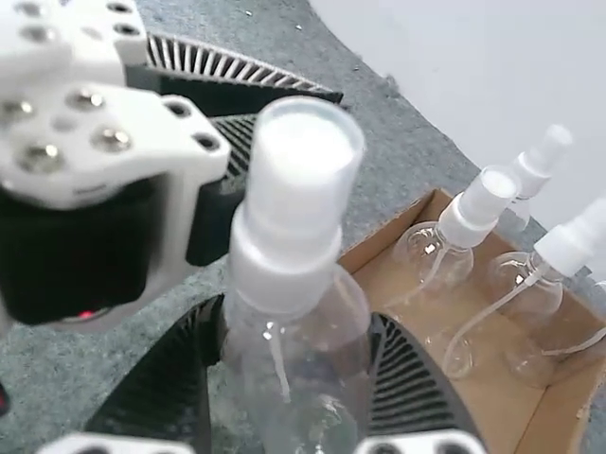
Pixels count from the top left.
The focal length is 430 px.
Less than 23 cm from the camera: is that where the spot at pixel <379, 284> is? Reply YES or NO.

NO

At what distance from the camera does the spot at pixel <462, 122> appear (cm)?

57.3 cm

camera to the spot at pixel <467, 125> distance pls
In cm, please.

56.9 cm

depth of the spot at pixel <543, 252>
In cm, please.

24.2 cm

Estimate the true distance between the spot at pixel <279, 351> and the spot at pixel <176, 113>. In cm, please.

6.1 cm

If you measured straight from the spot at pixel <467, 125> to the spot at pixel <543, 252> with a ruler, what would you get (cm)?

36.7 cm

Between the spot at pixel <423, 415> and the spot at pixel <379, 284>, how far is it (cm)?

27.1 cm

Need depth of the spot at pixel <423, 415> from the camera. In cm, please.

8.3 cm

